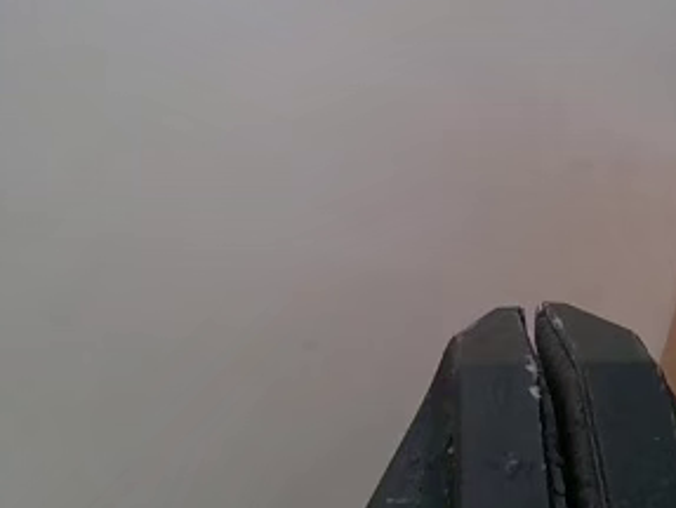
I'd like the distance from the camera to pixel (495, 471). approx. 6.5 cm
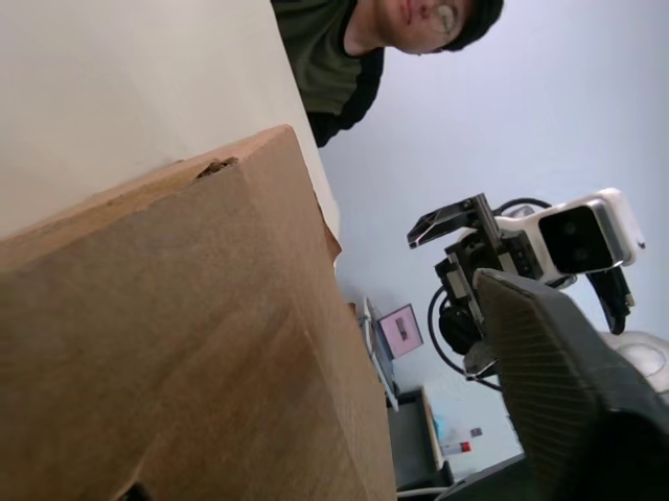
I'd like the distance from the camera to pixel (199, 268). approx. 6.2 cm
